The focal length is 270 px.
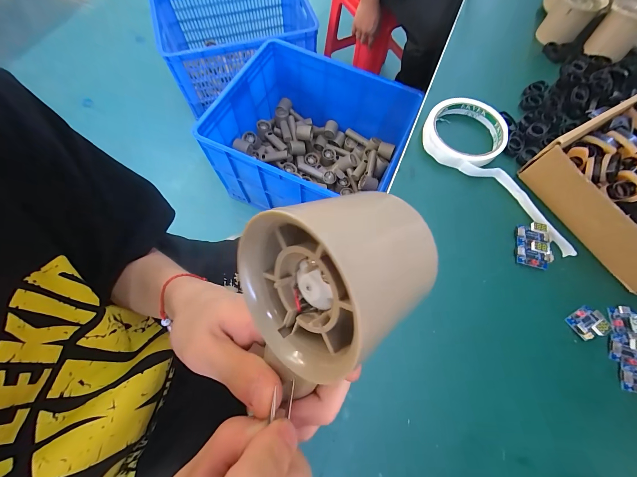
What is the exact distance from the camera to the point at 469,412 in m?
0.224

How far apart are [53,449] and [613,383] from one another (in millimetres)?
446

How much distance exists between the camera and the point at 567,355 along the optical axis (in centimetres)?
24.3

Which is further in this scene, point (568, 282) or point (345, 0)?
point (345, 0)

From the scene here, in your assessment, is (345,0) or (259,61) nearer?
(259,61)

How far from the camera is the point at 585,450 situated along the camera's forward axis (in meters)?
0.215

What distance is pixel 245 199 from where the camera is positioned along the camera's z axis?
101.0 centimetres

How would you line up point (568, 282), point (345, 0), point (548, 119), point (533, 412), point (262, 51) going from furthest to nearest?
point (345, 0), point (262, 51), point (548, 119), point (568, 282), point (533, 412)

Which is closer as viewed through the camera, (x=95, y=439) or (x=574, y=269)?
(x=95, y=439)

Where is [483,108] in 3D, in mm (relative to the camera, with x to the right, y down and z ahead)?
(201, -158, 325)

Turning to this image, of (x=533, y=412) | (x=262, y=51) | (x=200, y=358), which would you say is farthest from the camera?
(x=262, y=51)

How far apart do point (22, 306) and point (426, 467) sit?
0.321 m

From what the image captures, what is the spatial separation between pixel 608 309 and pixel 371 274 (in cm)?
30.2

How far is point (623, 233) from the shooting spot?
241 mm

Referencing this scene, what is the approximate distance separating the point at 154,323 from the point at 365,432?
0.268 meters

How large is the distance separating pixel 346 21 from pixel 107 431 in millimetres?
1348

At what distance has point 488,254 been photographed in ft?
0.905

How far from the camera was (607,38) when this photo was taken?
35.5cm

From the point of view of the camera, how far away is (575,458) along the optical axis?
0.213 meters

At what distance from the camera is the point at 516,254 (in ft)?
0.894

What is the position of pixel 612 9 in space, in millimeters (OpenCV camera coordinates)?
(374, -291, 341)

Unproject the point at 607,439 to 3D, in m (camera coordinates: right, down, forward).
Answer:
(0.236, 0.165, 0.219)
